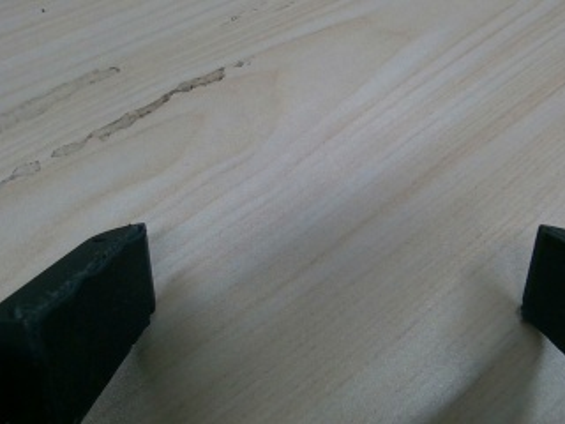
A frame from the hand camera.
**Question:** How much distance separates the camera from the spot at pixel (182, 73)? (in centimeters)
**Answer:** ~14.0 centimeters.

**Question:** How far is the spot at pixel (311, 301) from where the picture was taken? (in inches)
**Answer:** ~4.1 inches.

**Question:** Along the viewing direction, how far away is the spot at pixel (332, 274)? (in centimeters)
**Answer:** ~10.7 centimeters.

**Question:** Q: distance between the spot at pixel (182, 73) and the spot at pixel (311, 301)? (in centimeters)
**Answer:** ~9.3 centimeters.

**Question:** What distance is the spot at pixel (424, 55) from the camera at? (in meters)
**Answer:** ~0.141 meters.

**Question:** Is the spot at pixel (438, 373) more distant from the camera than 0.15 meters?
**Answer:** No.

